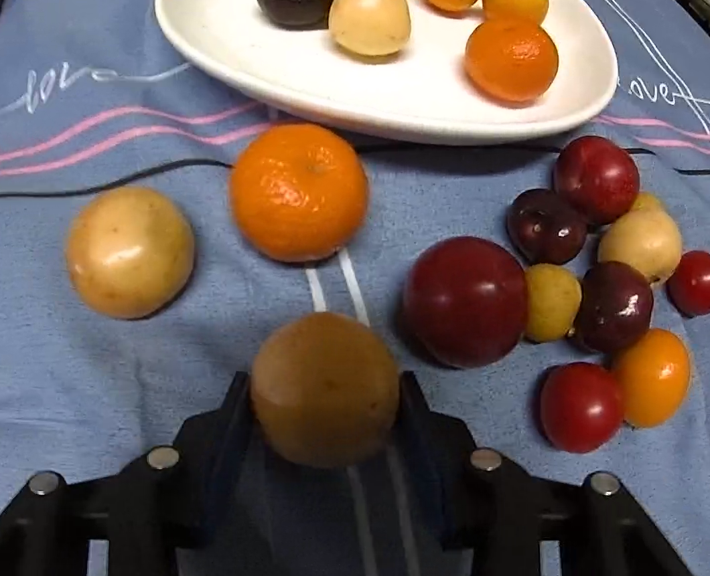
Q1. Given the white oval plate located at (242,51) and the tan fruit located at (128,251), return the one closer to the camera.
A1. The tan fruit

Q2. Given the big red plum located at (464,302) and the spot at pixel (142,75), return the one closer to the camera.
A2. The big red plum located at (464,302)

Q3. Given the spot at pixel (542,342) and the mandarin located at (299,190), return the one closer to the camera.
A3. The mandarin located at (299,190)

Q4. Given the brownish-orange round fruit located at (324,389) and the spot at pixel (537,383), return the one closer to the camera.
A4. The brownish-orange round fruit located at (324,389)

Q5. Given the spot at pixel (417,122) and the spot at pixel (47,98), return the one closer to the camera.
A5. The spot at pixel (417,122)

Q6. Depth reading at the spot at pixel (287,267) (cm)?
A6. 14.2 cm

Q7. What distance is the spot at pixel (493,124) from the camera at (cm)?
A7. 12.8 cm

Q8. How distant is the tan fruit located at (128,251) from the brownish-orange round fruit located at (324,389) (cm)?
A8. 7.2 cm

